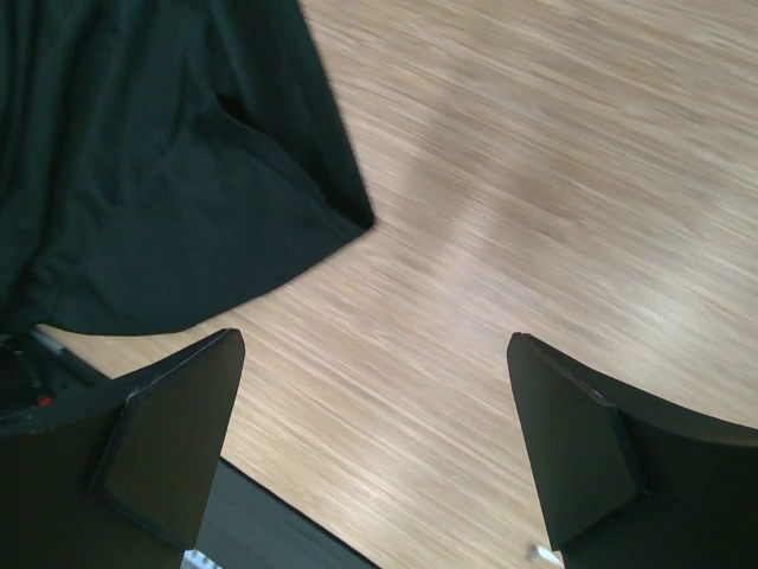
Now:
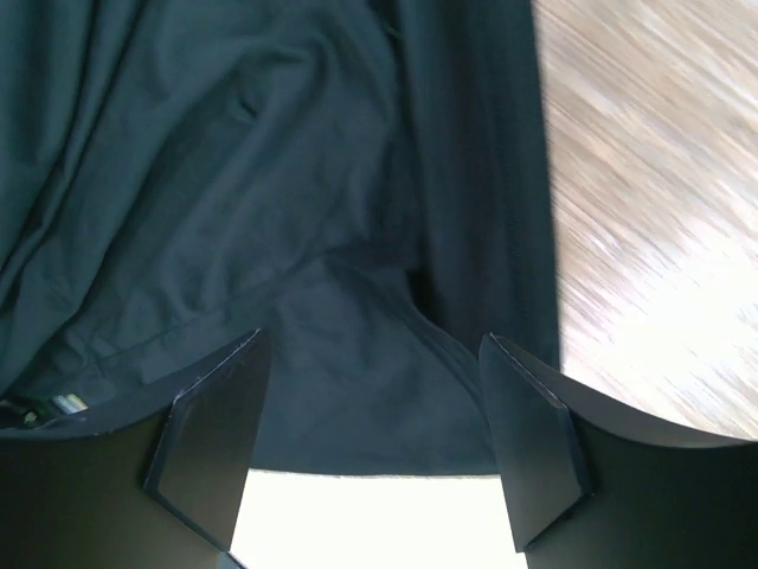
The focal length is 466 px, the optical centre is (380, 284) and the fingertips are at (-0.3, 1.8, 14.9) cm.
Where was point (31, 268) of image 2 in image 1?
[2, 216]
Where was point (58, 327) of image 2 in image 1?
[26, 261]
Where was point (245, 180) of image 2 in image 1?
[125, 86]
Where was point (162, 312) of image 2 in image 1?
[93, 214]
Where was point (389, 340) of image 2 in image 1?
[234, 166]
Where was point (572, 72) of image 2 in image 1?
out of view
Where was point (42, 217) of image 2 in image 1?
[3, 171]
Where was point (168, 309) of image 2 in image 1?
[97, 209]
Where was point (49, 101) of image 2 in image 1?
out of view
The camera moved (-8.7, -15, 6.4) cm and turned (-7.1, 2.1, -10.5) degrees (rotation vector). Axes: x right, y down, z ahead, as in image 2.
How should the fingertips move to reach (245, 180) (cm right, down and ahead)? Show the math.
Same point in image 1: (125, 86)
Lens distortion: small
Corrected for the turn = (125, 86) rotated by (7.1, -2.1, 10.5) degrees = (133, -41)
Parallax in y = -41 - 180 = -221 px
Pixels from centre = -41 - 284 = -325 px
Depth = (focal length × move down - pixels from centre × move ahead) / parallax = (466 × (-15) - (-325) × 6.4) / (-221) = (-6990 - (-2080)) / (-221) = -4910 / (-221) = 22.2 cm
Right of the camera = (x - centre x) × depth / focal length = (245 - 380) × 22.2 / 466 = -6.4 cm
Down from the camera = (y - centre y) × depth / focal length = (180 - 284) × 22.2 / 466 = -5.0 cm
Offset = (right, down, depth) - fingertips = (-6.4, -5.0, 22.2) - (-0.3, 1.8, 14.9) = (-6.1, -6.8, 7.3) cm
Between the fingers? no
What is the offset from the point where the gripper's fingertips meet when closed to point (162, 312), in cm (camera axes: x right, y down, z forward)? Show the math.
Same point in image 1: (93, 214)
Lens distortion: small
Corrected for the turn = (93, 214) rotated by (7.1, -2.1, 10.5) degrees = (83, 95)
Parallax in y = 95 - 312 = -217 px
Pixels from centre = 95 - 284 = -189 px
Depth = (focal length × move down - pixels from centre × move ahead) / parallax = (466 × (-15) - (-189) × 6.4) / (-217) = (-6990 - (-1209.6)) / (-217) = -5780.4 / (-217) = 26.6 cm
Right of the camera ≈ -12.6 cm
Down from the camera ≈ 1.6 cm
Offset = (right, down, depth) - fingertips = (-12.6, 1.6, 26.6) - (-0.3, 1.8, 14.9) = (-12.3, -0.2, 11.7) cm
Between the fingers? no
